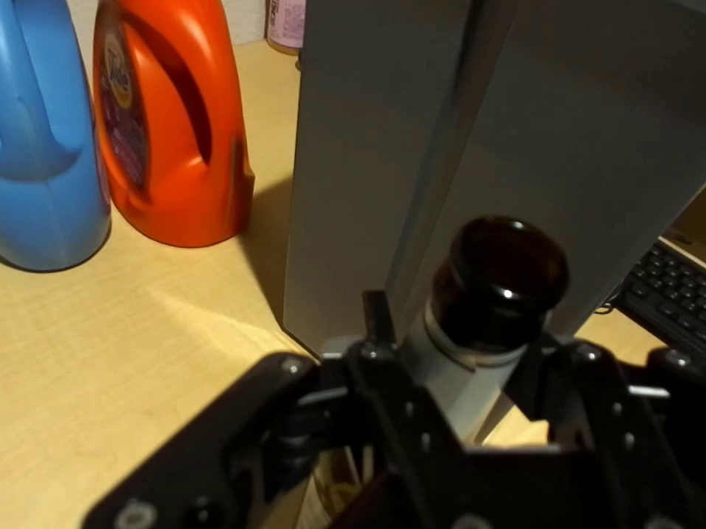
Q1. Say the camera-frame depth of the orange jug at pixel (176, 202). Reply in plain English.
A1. The z-distance from the camera to the orange jug at pixel (176, 202) is 0.491 m.

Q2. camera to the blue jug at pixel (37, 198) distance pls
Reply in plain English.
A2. Seen from the camera, the blue jug at pixel (37, 198) lies at a depth of 0.407 m.

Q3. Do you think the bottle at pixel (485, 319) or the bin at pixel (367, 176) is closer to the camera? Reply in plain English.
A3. From the camera's viewpoint, the closer of the bottle at pixel (485, 319) and the bin at pixel (367, 176) is the bottle.

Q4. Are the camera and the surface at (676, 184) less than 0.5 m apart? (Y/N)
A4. Y

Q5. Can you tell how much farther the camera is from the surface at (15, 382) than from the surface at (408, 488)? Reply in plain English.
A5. The difference in camera distance, the surface at (15, 382) minus the surface at (408, 488), is 0.317 m.

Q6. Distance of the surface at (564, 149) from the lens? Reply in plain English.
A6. The camera is separated from the surface at (564, 149) by 0.237 m.

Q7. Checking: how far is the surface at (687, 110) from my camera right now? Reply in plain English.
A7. In this image, the depth of the surface at (687, 110) is roughly 0.201 m.

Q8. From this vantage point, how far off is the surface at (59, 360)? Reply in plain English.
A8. The distance from the camera to the surface at (59, 360) is 0.416 m.

